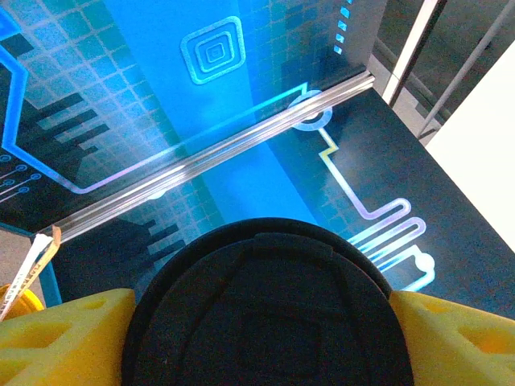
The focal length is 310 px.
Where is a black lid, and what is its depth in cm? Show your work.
Position in the image: (269, 301)
Endpoints: (140, 302), (387, 301)
Apparent size = √((387 - 140)² + (302 - 301)²) = 247 px
Physical size ≈ 7.0 cm
Depth = focal length × physical size / apparent size = 310 × 7.0 / 247 = 8.8 cm
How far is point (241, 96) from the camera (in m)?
0.704
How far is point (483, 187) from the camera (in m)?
1.737
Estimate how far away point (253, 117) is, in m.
0.790
